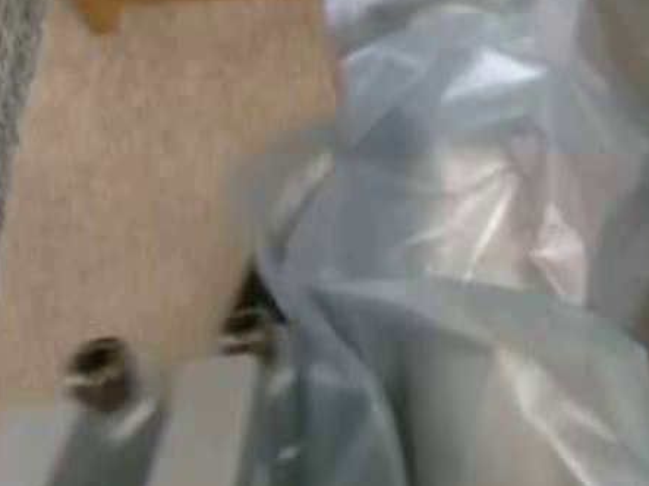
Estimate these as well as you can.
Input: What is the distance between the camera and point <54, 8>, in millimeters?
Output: about 454 millimeters
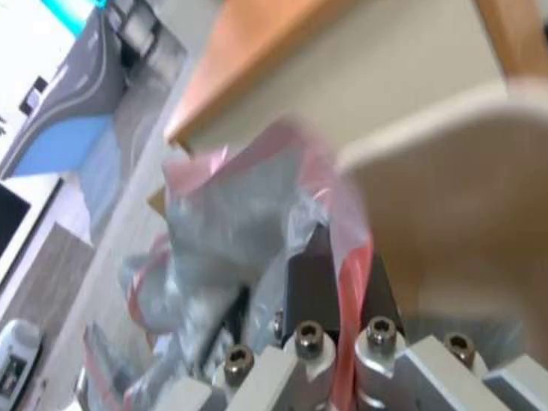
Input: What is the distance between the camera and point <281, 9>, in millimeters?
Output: about 393 millimeters
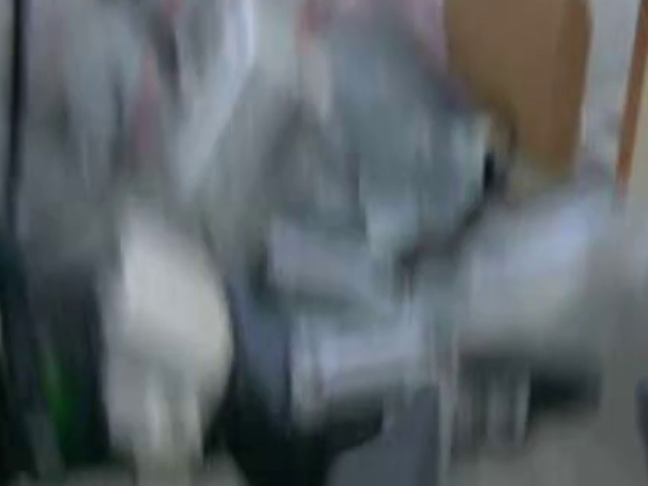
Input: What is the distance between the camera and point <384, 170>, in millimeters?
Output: about 892 millimeters
